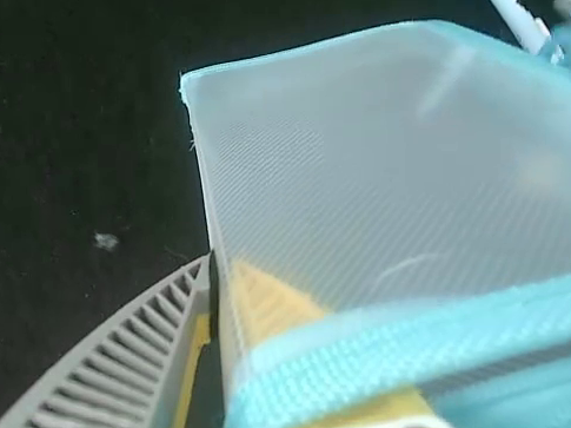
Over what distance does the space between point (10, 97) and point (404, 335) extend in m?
0.294

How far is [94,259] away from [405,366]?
9.85 inches

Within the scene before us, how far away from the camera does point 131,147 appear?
30.1 centimetres

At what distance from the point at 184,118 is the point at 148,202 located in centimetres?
5.1

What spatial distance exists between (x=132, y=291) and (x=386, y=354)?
0.239 m

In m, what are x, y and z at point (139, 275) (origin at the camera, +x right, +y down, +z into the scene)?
(-0.082, 0.034, 0.301)

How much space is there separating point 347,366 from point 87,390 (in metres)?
0.042

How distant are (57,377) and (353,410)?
4.8 cm

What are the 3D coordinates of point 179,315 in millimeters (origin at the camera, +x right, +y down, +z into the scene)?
(-23, 21, 114)

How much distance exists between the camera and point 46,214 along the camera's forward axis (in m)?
0.306

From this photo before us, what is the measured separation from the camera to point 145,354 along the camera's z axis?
0.328 ft

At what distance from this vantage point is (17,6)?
0.994ft

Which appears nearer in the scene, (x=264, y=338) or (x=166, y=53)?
(x=264, y=338)

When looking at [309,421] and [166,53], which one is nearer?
[309,421]

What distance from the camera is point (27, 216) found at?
1.007 feet

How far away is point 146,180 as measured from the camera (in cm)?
30.0

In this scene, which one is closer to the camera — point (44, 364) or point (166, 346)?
point (166, 346)

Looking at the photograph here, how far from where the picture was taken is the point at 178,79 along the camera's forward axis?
0.298 m

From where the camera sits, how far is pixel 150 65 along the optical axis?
0.298 meters

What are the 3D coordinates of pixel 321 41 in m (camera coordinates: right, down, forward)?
(0.020, -0.094, 0.291)

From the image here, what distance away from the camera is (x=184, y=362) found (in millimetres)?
106
